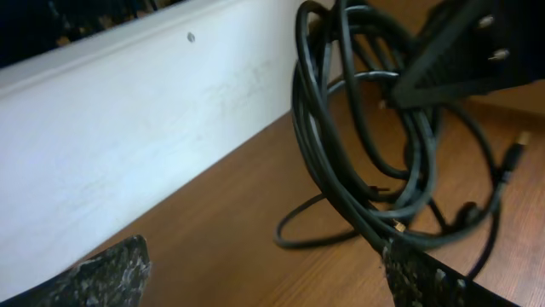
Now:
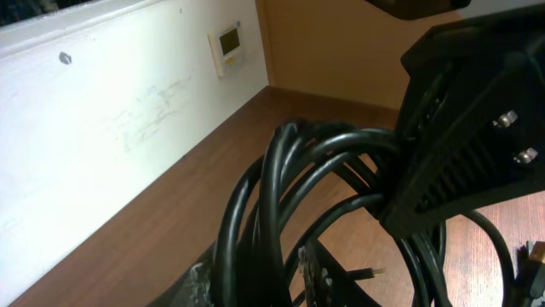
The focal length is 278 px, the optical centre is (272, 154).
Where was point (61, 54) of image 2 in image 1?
[189, 34]
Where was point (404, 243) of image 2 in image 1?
moved
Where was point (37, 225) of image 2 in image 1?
[158, 166]
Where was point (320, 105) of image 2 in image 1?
hidden
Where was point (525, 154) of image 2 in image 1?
moved
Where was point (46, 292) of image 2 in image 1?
[160, 216]
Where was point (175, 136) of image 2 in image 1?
[261, 109]
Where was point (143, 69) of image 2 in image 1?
[242, 48]
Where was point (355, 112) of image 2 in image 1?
hidden
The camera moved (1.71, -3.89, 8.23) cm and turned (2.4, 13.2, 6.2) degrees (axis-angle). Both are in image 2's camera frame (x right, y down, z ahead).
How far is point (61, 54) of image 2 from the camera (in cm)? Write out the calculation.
Match in image 1: (189, 34)
Lens distortion: small
With the camera's turn undone = (189, 34) rotated by (-2.4, -13.2, -6.2) degrees = (101, 50)
Disparity in x = 101 − 61 = 40 px
Pixels from centre = 101 − 272 = -171 px
Depth = (focal length × move right − pixels from centre × move ahead) ÷ disparity = (278 × 1.71 − (-171) × 8.23) ÷ 40 = (475.38 − (-1407.33)) ÷ 40 = 1882.71 ÷ 40 = 47.1 cm
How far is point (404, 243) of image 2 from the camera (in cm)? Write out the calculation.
Match in image 1: it moved, so can't triangulate
Estimated depth ≈ 13.0 cm
